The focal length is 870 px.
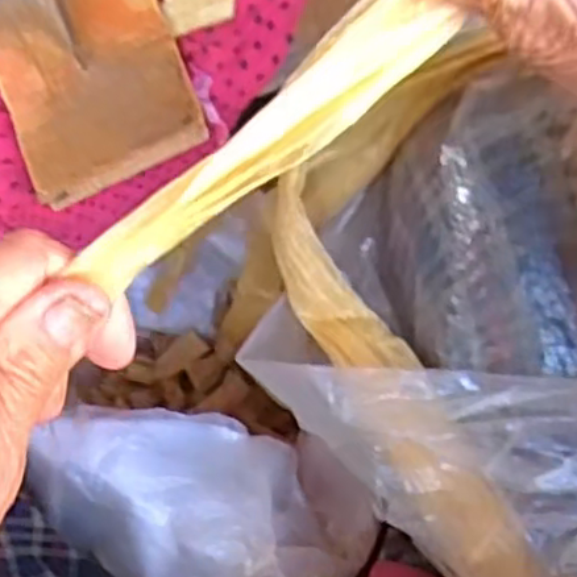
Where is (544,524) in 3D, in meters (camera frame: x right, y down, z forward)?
(0.102, 0.096, 0.358)

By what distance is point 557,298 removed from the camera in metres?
0.357

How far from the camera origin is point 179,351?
0.579 meters

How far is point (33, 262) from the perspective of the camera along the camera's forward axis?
211 mm

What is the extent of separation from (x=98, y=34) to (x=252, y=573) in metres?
0.258

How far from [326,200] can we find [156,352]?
0.200 metres

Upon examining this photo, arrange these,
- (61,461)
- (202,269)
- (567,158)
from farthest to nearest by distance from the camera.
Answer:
(202,269)
(61,461)
(567,158)

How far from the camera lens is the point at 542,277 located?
0.357 meters

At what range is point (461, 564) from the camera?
363 millimetres

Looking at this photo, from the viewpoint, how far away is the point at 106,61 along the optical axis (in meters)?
0.385

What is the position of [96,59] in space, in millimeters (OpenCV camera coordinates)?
(-84, -99, 386)

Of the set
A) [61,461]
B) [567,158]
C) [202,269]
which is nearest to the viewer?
[567,158]

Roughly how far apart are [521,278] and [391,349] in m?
0.063

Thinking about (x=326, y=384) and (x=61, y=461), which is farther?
(x=61, y=461)

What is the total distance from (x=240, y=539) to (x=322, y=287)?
0.129m

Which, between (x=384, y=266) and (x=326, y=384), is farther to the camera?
(x=384, y=266)

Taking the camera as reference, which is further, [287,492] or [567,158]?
[287,492]

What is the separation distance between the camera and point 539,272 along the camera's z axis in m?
0.356

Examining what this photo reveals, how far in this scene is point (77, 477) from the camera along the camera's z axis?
41.2cm

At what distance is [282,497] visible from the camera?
44.4 centimetres

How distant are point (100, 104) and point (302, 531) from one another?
23.4 centimetres

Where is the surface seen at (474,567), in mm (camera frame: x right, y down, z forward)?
(77, 116, 363)

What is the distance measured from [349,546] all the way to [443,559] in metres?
0.086
